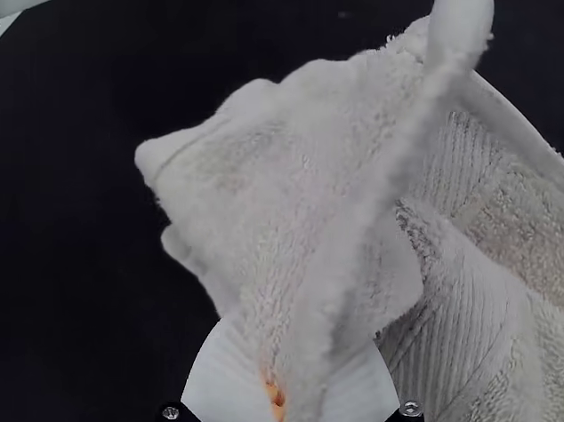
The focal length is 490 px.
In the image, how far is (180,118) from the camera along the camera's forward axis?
0.228 m

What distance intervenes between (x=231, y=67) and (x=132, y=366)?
146 millimetres

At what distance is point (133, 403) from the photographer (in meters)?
0.186

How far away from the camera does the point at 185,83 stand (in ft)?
0.772

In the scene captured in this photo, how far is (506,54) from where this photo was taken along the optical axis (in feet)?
0.599

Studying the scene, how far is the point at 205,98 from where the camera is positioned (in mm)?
227

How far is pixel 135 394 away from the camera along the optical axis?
187 millimetres

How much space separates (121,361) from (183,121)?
0.115 m

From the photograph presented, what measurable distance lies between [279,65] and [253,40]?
2.5cm

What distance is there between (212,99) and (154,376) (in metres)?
0.128

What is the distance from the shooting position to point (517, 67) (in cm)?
17.9

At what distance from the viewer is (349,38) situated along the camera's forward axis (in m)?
0.211

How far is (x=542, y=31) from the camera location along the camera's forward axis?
0.181 meters

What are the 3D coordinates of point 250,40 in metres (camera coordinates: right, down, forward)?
(-0.016, -0.085, 0.231)

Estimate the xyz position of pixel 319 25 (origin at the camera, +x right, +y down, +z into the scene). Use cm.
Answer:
(1.8, -9.0, 22.0)

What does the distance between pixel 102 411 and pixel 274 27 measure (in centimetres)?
20.2

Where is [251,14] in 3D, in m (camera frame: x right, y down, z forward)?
(-0.016, -0.103, 0.238)

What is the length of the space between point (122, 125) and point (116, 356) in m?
0.118
